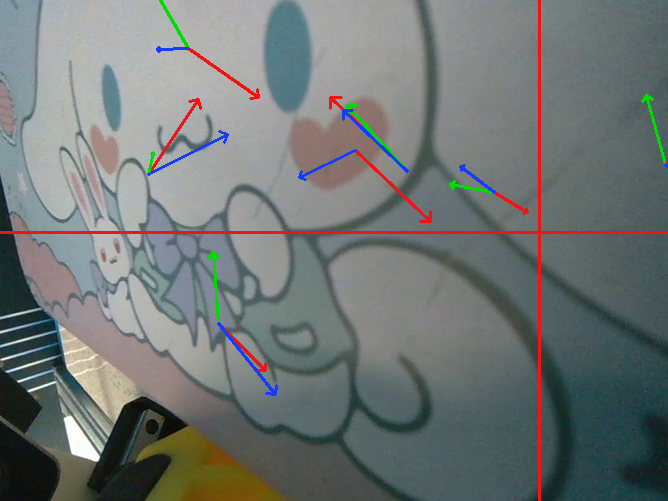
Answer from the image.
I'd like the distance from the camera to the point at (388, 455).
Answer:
It's about 7.2 centimeters away.
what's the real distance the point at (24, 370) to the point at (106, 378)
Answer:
Around 25.8 centimeters, point to point.
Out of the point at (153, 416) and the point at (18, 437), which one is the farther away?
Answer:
The point at (153, 416) is the farther one.
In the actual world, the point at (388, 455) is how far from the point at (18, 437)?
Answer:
I get 11.1 centimeters.
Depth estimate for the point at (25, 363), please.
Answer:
The camera is 53.9 centimeters from the point at (25, 363).
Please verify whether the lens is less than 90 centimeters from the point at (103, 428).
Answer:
Yep.
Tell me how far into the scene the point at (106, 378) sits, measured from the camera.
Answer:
It's roughly 38.2 centimeters from the lens.
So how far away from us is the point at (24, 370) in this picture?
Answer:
Depth: 54.0 centimeters.
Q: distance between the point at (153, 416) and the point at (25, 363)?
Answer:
About 50.9 centimeters, straight-line.
